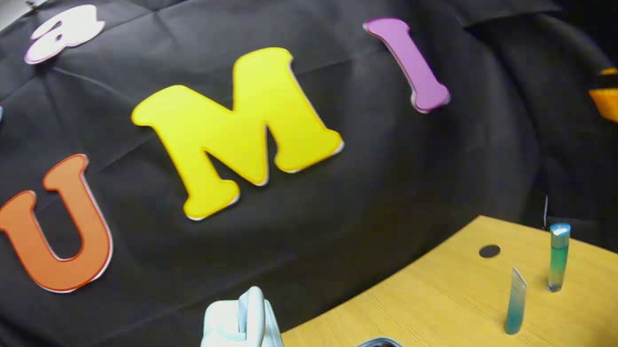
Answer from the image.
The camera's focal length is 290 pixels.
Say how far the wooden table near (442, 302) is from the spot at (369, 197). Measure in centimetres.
about 28.1 centimetres
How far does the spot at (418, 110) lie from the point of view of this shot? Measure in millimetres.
about 636 millimetres
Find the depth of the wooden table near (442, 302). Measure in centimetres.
about 44.3 centimetres
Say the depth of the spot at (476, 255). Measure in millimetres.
about 543 millimetres
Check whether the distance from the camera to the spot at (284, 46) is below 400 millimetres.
no
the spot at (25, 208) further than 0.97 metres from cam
no
